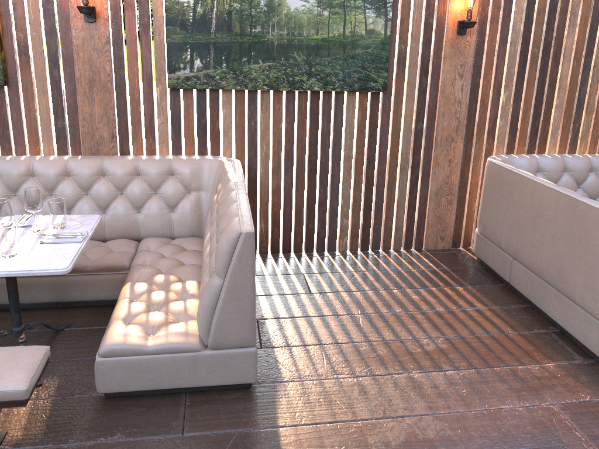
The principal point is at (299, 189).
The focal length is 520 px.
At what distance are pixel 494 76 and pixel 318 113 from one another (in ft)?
4.81

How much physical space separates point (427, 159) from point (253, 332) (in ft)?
7.81

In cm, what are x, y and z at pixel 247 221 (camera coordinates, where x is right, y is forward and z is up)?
(-25, 249, -15)

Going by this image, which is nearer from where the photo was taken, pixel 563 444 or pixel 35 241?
pixel 563 444

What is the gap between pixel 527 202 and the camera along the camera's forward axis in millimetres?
3540

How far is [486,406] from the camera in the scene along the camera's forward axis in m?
2.54

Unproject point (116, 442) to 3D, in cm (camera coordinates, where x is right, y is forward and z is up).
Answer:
(-79, 224, -110)

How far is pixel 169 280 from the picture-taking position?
3080 millimetres

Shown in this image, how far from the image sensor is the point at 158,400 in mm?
2511

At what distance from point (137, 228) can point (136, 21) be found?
1.48m

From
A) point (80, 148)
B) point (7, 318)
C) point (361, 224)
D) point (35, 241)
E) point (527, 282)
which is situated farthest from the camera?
point (361, 224)

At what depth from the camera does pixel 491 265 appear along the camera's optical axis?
13.2ft

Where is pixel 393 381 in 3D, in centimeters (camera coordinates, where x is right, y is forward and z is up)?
(49, 271, -101)

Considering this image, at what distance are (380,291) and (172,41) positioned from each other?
2.31 m

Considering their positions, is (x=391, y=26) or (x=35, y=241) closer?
(x=35, y=241)

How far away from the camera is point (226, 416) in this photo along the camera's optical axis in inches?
95.2

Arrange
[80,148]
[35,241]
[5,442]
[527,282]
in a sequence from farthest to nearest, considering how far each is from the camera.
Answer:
[80,148] > [527,282] > [35,241] > [5,442]

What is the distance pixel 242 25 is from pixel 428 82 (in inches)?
60.5

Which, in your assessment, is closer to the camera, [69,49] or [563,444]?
[563,444]

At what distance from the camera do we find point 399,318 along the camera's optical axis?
334 centimetres

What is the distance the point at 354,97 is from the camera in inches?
159

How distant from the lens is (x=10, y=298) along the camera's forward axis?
2722mm

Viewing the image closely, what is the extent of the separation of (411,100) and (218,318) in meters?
2.48
